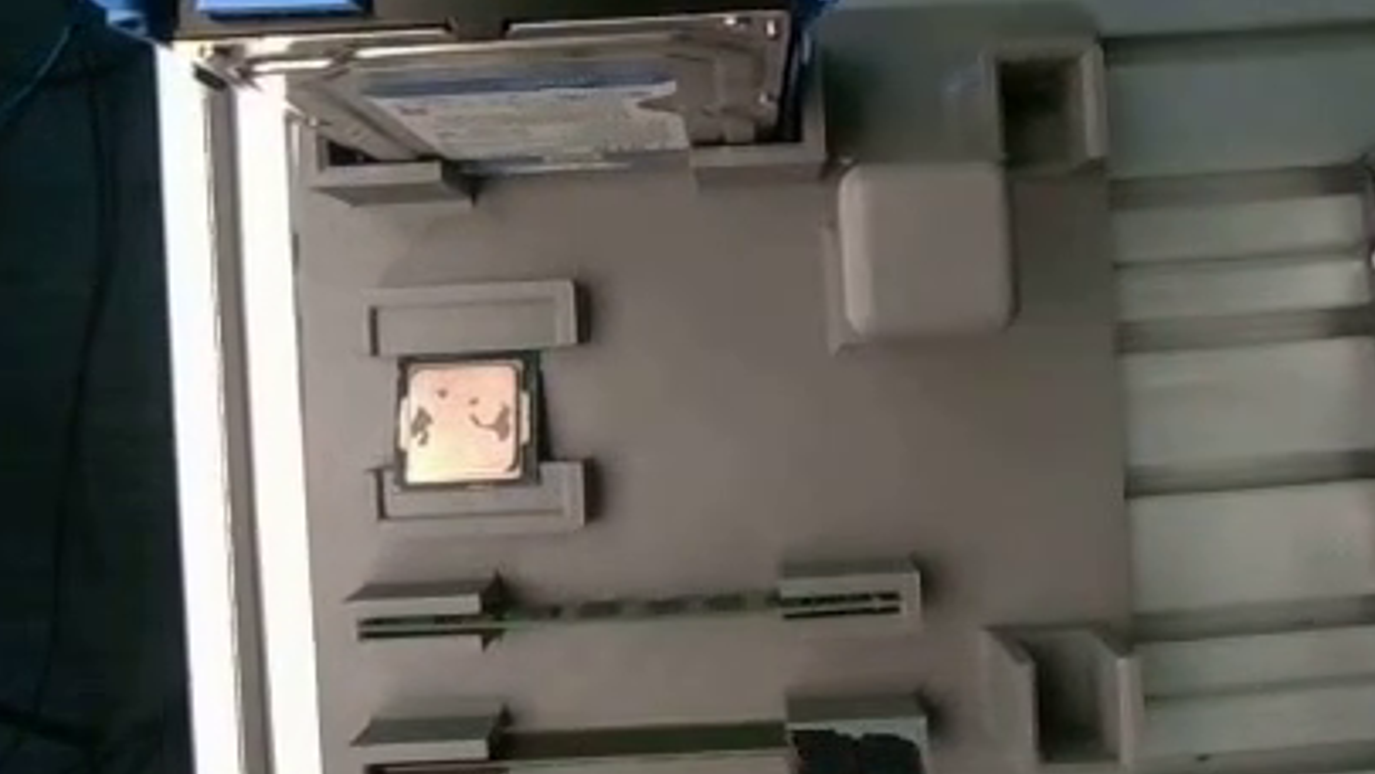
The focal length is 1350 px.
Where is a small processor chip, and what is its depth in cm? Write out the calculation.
Position in the image: (460, 412)
Opposite edges: (398, 424), (530, 419)
Apparent span = √((530 − 398)² + (424 − 419)²) = 132 px
Real span ≈ 3.4 cm
Distance = focal length × real span / apparent span = 1350 × 3.4 / 132 = 34.8 cm
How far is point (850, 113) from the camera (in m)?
0.365
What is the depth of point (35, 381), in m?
1.170
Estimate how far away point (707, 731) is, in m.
0.354
